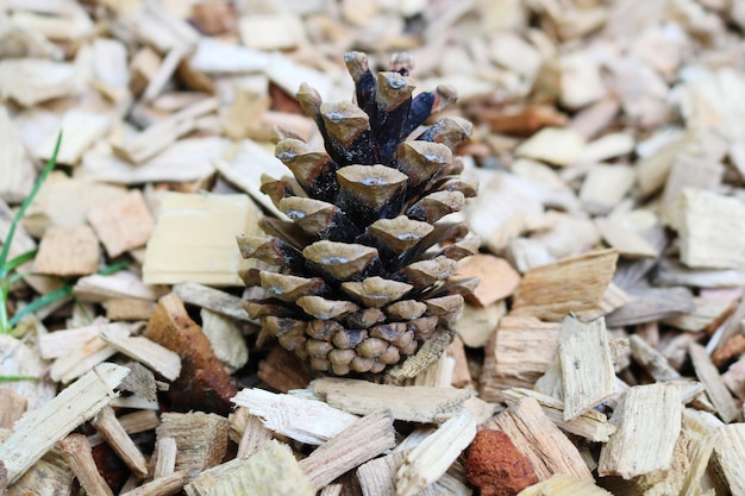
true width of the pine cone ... 2 in.
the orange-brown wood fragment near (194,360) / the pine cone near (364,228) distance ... 2 in.
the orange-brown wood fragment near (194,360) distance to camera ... 9 in.
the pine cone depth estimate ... 9 in.
